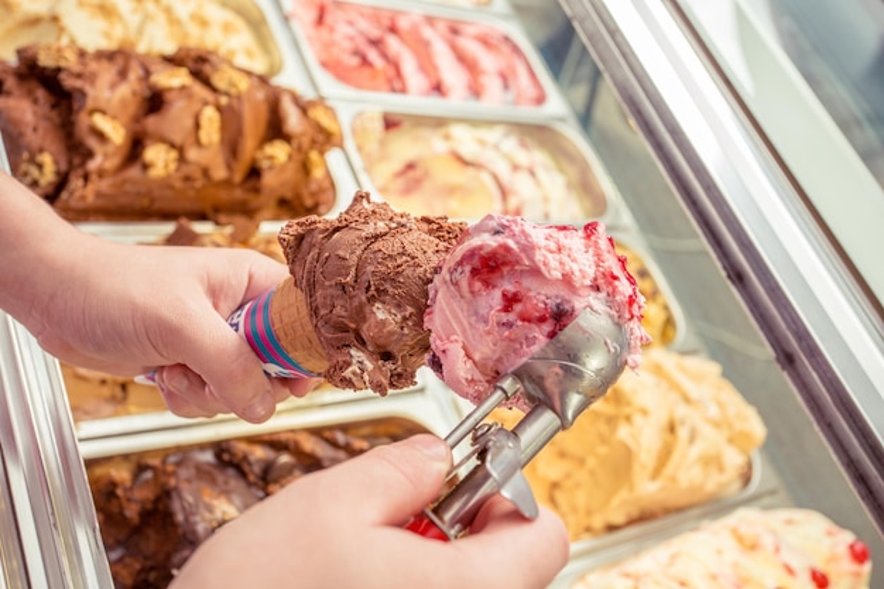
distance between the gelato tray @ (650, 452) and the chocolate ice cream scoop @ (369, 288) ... 15in
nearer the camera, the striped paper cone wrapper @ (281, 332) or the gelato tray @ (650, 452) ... the striped paper cone wrapper
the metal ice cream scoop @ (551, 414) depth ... 18in
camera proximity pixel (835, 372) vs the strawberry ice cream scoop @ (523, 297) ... the strawberry ice cream scoop @ (523, 297)
